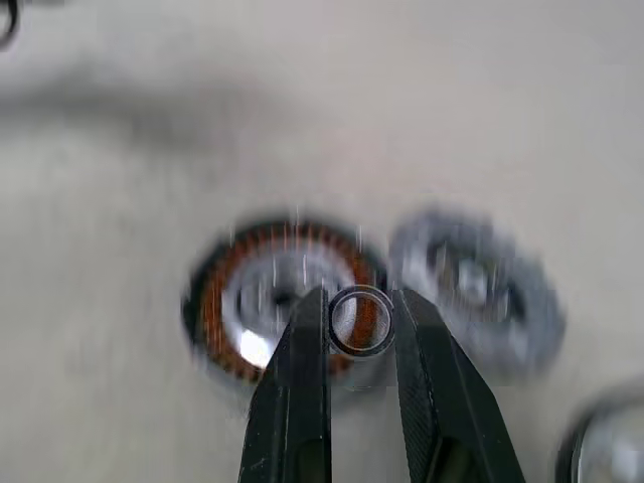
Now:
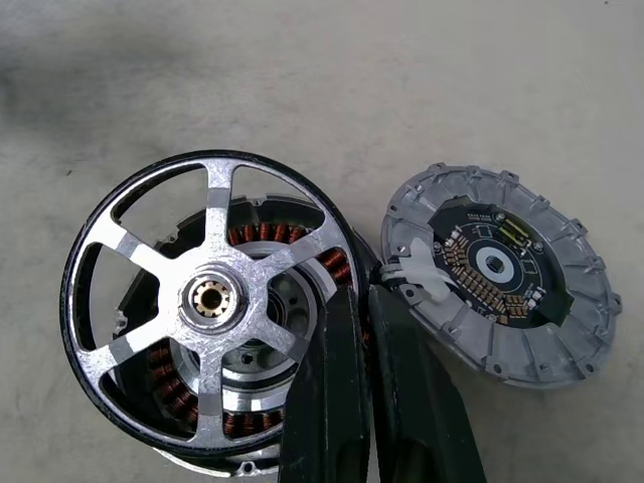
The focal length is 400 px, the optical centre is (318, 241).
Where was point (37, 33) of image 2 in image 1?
[128, 84]
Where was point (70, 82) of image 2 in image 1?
[151, 121]
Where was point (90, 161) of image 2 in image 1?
[163, 179]
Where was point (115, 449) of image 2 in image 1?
[170, 389]
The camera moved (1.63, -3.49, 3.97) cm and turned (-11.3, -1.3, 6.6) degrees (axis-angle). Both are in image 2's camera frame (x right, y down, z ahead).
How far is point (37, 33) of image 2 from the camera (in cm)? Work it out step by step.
In image 1: (128, 84)
Lens distortion: small
Without the rotation = (128, 84) rotated by (11.3, 1.3, -6.6) degrees = (98, 12)
Disparity in x = 98 - 37 = 61 px
Pixels from centre = 98 - 318 = -220 px
Depth = (focal length · move right - pixels from centre · move ahead) / disparity = (400 · 1.63 - (-220) · 3.97) / 61 = (652 - (-873.4)) / 61 = 1525.4 / 61 = 25.0 cm
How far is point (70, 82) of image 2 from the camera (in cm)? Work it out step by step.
In image 1: (151, 121)
Lens distortion: small
Without the rotation = (151, 121) rotated by (11.3, 1.3, -6.6) degrees = (131, 52)
Disparity in x = 131 - 70 = 61 px
Pixels from centre = 131 - 318 = -187 px
Depth = (focal length · move right - pixels from centre · move ahead) / disparity = (400 · 1.63 - (-187) · 3.97) / 61 = (652 - (-742.39)) / 61 = 1394.39 / 61 = 22.9 cm
